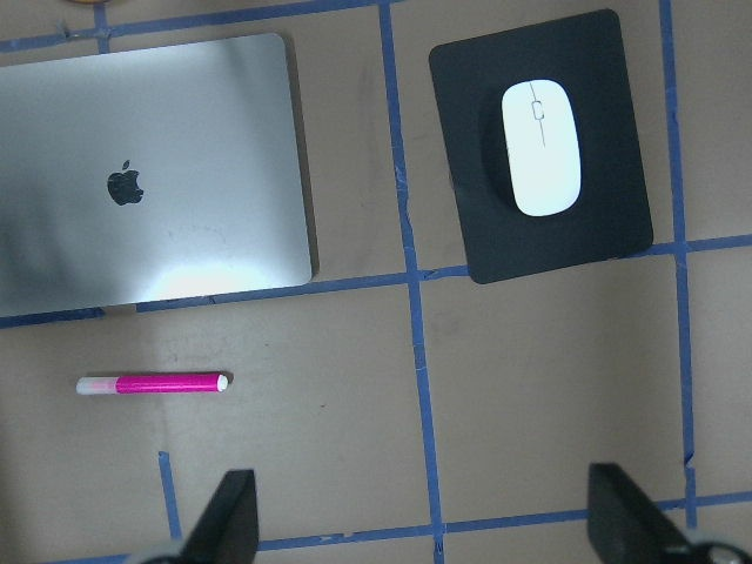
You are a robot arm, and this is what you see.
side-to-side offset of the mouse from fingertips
Should be 12.1 centimeters to the right.
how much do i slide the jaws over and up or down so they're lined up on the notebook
21.1 centimeters to the left and 10.4 centimeters up, then it's aligned.
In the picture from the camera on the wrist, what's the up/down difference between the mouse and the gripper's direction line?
Should be 13.6 centimeters up.
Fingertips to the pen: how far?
Around 39.7 centimeters to the pen.
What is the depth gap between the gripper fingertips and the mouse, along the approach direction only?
31.1 centimeters from the fingertips.
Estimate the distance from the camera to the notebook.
Roughly 48.0 centimeters.
